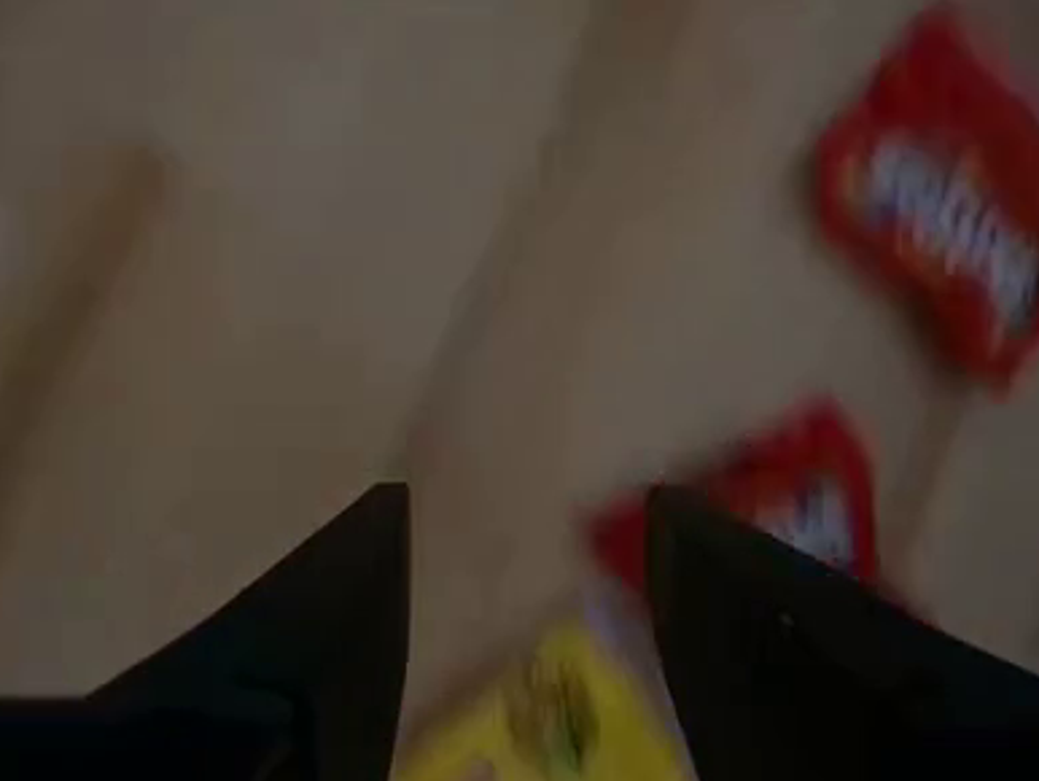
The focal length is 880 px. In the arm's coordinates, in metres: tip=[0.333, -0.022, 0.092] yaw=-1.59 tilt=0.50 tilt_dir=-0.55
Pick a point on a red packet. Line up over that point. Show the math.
Red packet: pixel (954, 187)
Going straight down, the gripper lands at: (394, 494)
Offset right in the picture ≈ 0.146 m
Offset up in the picture ≈ 0.078 m
Picture right, in the arm's axes = (cos(yaw), sin(yaw)) = (cos(-1.59), sin(-1.59)) = (-0.019, -1.000)
Picture up, in the arm's axes = (-sin(yaw), cos(yaw)) = (1.000, -0.019)
Move = offset right × picture right + offset up × picture up = 0.146 × (-0.019, -1.000) + 0.078 × (1.000, -0.019) = (0.075, -0.147) m
Target = tip + move = (0.333, -0.022) + (0.075, -0.147) = (0.408, -0.169) m
Length of the move = √(0.075² + (-0.147)²) = 0.165 m
Lined up before the move (within 0.02 m)? 0.165 ≥ 0.02, so no
